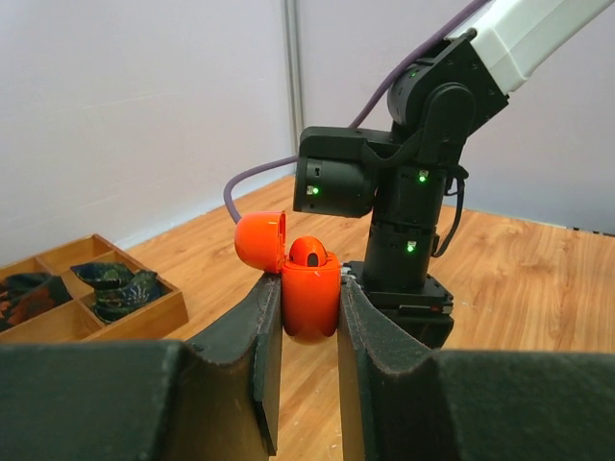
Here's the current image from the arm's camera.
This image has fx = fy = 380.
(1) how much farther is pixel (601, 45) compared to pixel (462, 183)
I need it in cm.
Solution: approx. 27.3 cm
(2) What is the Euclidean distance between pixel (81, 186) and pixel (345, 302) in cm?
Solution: approx. 62.9 cm
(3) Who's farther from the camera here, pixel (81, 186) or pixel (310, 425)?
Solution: pixel (81, 186)
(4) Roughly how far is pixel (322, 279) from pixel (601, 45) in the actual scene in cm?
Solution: approx. 72.4 cm
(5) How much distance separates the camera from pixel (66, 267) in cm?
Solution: approx. 57.4 cm
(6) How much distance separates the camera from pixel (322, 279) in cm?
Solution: approx. 11.8 cm
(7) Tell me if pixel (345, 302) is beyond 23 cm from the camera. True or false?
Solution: false
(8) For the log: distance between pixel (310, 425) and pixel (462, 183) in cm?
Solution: approx. 25.0 cm
